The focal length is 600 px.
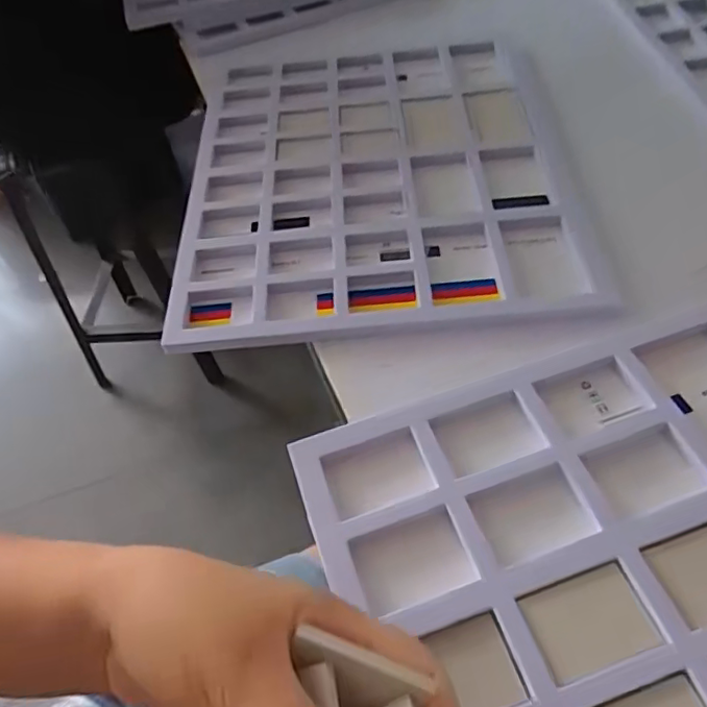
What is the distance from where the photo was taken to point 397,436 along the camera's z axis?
344mm

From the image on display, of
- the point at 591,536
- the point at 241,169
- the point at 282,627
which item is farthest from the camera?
the point at 241,169

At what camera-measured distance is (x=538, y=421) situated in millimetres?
337

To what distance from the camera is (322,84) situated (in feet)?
2.218

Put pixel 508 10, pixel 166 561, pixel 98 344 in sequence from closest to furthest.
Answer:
pixel 166 561
pixel 508 10
pixel 98 344

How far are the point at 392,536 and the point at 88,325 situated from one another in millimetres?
1207

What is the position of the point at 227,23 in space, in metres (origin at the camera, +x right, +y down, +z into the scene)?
(-0.168, -0.441, 0.804)

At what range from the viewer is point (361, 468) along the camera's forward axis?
0.336 metres

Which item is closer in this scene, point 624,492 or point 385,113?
point 624,492

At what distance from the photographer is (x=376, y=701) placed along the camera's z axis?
21.0 centimetres

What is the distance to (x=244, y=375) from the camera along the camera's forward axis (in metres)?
1.438

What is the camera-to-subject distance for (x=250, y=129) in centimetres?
64.5

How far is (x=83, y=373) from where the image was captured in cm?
230.5

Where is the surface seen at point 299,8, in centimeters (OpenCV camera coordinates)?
(-7.2, -46.0, 80.4)

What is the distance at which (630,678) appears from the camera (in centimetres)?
25.6

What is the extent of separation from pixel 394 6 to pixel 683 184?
0.479 m

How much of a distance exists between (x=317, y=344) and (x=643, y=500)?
25.0 cm

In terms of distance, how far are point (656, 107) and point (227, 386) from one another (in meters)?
1.009

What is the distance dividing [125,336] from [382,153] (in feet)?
2.976

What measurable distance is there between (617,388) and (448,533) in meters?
0.136

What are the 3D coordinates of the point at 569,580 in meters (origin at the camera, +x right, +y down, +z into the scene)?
(0.102, 0.107, 0.283)

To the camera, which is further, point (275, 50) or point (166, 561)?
point (275, 50)

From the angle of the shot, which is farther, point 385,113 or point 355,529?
point 385,113
